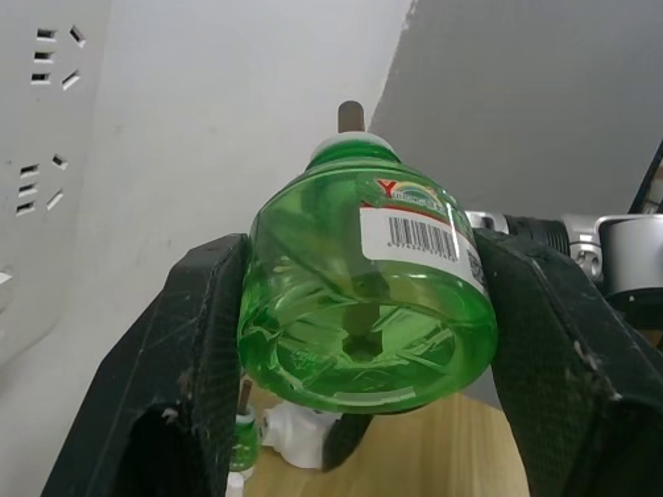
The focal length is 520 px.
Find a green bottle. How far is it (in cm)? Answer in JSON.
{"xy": [367, 318], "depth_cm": 8.0}
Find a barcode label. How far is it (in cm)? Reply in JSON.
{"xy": [393, 233], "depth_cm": 8.0}
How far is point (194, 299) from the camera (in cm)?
7.3
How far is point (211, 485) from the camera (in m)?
0.07
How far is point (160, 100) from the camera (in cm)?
28.0
